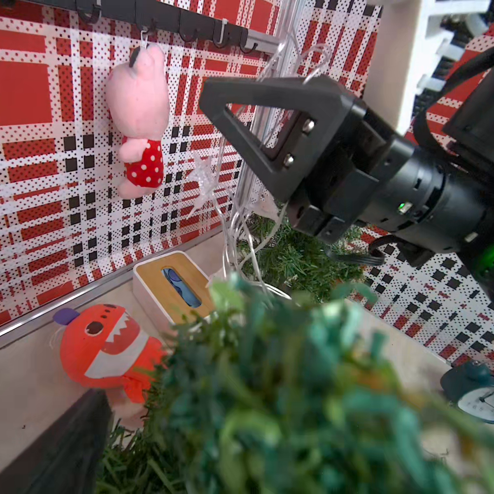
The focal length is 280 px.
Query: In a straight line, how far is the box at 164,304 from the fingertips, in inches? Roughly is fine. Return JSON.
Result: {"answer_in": 16}
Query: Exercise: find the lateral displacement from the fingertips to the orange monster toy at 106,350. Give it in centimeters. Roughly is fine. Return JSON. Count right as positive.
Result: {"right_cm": -15}
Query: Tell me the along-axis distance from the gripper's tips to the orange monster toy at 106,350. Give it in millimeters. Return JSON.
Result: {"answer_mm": 217}
